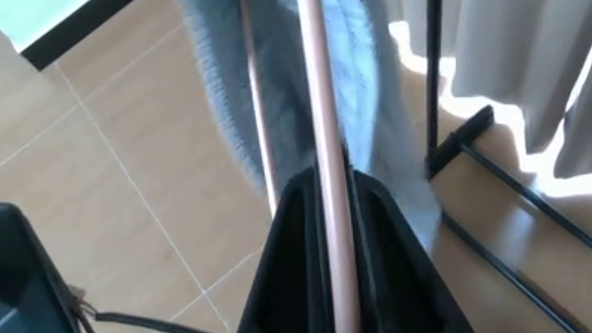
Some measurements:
Query: Could you estimate how far the surface at (106, 162) is from the camera?
Result: 146.0 cm
Query: I need to know if the surface at (509, 172) is closer than 90 cm to the camera.
Result: no
Query: Of the surface at (591, 44) and the surface at (121, 290), which has the smaller depth?
Result: the surface at (591, 44)
Query: Identify the one closer to the camera: the surface at (129, 121) or the surface at (486, 305).
Result: the surface at (486, 305)
Query: Say the depth of the surface at (480, 179).
Result: 114.6 cm
